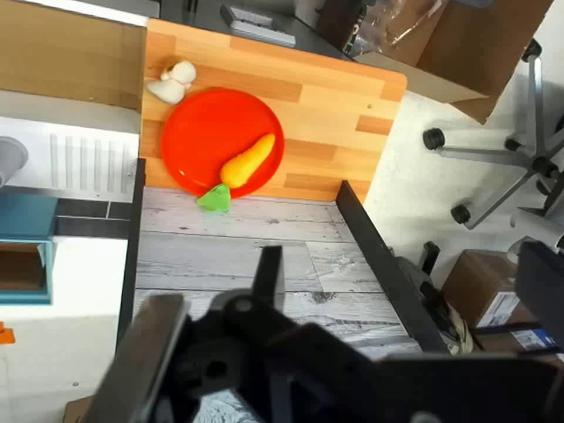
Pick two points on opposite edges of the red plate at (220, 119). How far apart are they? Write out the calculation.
Physical size ≈ 18.0 cm
Opposite edges: (161, 140), (283, 146)
Apparent size = √((283 − 161)² + (146 − 140)²) = 122 px
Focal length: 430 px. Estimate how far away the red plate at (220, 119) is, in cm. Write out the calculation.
Distance from the camera = focal length × physical size / apparent size = 430 × 18.0 / 122 = 63.4 cm
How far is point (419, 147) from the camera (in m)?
1.350
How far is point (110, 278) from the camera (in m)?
0.670
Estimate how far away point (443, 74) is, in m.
1.035
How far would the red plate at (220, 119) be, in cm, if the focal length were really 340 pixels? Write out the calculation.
Distance from the camera = focal length × physical size / apparent size = 340 × 18.0 / 122 = 50.2 cm
